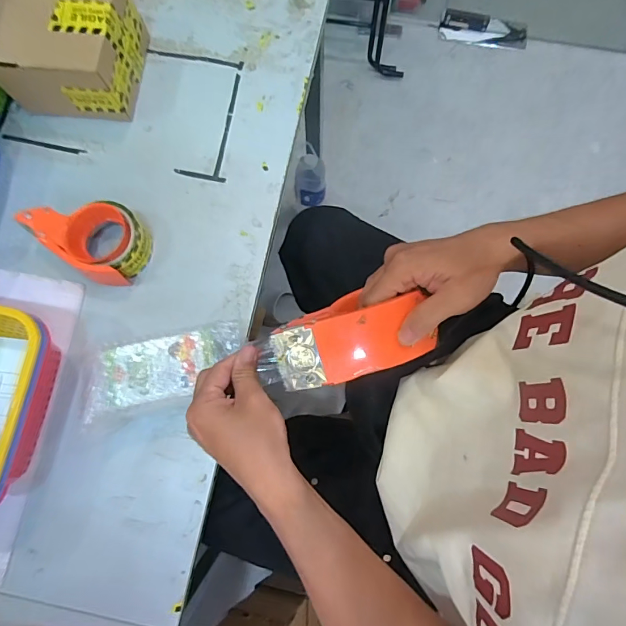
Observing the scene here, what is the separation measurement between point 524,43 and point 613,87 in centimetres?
35.1

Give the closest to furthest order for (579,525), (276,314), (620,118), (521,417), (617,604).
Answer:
(617,604), (579,525), (521,417), (276,314), (620,118)

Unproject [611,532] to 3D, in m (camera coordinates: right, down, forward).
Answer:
(0.134, 0.099, 0.185)

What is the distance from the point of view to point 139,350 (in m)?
0.48

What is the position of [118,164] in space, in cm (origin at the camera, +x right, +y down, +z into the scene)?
(-27.8, -21.4, 60.2)

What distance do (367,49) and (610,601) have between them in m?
1.68

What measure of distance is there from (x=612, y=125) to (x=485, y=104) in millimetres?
442

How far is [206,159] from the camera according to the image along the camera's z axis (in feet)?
1.98

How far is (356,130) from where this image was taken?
4.706 ft

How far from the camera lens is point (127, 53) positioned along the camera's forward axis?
0.58 metres

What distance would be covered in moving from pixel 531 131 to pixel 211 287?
1.38m

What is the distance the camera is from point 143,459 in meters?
0.52

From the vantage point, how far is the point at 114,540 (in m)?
0.50

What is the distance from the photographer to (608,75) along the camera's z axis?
1.47 m

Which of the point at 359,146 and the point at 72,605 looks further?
the point at 359,146

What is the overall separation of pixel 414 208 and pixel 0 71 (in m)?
1.12

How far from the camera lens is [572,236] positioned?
370 mm

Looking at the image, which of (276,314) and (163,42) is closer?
(163,42)

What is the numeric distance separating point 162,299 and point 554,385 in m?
0.48

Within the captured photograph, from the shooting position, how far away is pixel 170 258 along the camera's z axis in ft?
1.90

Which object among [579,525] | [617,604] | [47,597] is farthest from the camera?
[47,597]

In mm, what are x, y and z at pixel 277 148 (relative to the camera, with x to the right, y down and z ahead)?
(-51, -239, 604)

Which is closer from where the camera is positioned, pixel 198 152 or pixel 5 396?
pixel 5 396
